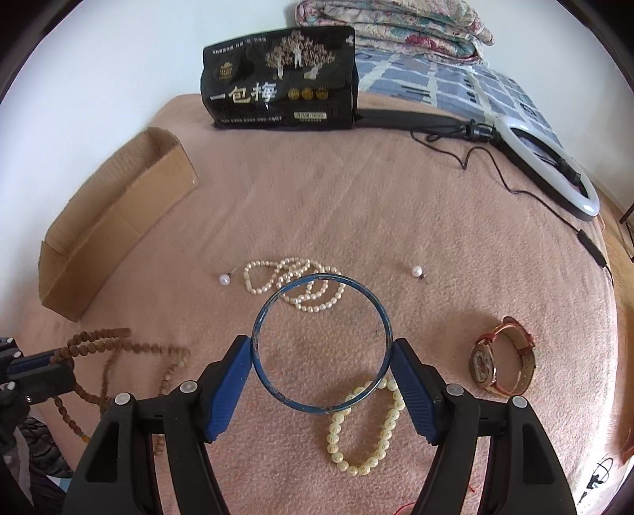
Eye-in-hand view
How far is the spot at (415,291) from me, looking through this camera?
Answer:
17.9 centimeters
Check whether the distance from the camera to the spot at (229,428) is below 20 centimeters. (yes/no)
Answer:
yes
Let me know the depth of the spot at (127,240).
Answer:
21.4 centimeters
